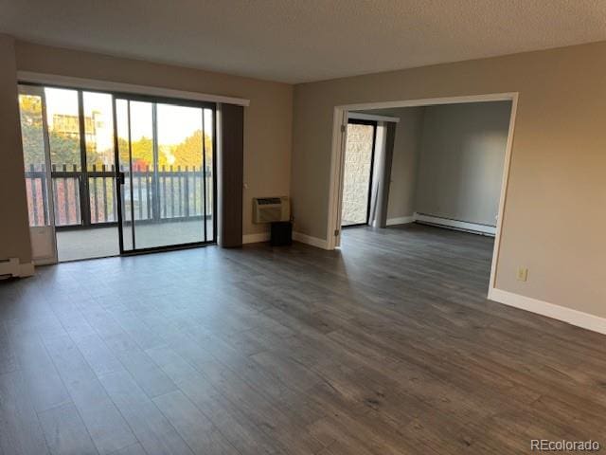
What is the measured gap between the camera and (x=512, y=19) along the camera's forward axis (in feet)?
9.05

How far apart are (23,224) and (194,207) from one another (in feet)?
6.68

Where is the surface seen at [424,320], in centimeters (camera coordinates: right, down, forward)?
(107, 82, 347)

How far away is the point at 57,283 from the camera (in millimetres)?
4012

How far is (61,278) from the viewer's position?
418 centimetres

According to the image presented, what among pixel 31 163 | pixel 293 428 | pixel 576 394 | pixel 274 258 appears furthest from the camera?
pixel 274 258

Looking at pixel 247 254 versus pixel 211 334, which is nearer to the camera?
pixel 211 334

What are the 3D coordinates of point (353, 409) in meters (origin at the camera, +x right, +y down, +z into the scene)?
(0.29, 1.03, 2.24)

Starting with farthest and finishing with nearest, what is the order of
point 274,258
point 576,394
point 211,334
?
1. point 274,258
2. point 211,334
3. point 576,394

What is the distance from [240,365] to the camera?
2635mm

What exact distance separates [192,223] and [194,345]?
302cm

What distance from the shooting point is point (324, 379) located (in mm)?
2514

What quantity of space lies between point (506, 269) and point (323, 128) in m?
3.12

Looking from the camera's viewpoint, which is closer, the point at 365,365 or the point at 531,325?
the point at 365,365

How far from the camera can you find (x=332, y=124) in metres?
5.58

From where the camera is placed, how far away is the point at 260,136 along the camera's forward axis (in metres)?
5.93

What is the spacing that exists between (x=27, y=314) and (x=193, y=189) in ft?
8.81

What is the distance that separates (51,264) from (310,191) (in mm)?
3519

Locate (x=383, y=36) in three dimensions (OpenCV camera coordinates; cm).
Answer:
(67, -159, 329)

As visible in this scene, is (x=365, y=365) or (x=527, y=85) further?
(x=527, y=85)

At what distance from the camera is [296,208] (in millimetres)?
6348

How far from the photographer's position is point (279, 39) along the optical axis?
3527 millimetres

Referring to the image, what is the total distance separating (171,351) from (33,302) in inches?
65.2
